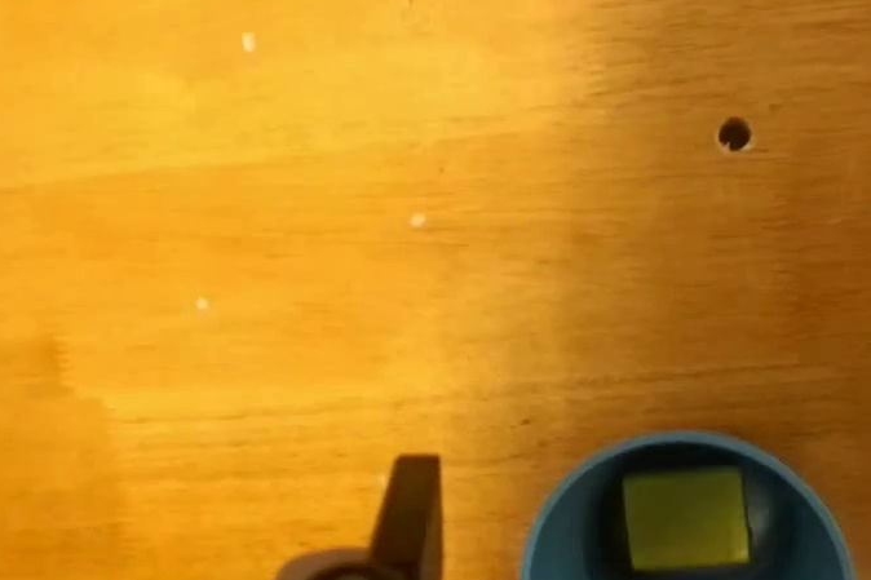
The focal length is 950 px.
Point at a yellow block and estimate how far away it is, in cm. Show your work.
Location: (686, 517)
Opposite edges: (624, 525), (747, 516)
Apparent size = sqrt((747 - 624)**2 + (525 - 516)**2) = 123 px
Real size ~ 3.4 cm
Depth = focal length * real size / apparent size = 950 * 3.4 / 123 = 26.3 cm
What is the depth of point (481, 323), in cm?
30.9
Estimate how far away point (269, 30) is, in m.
0.31
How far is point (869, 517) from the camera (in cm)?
28.7
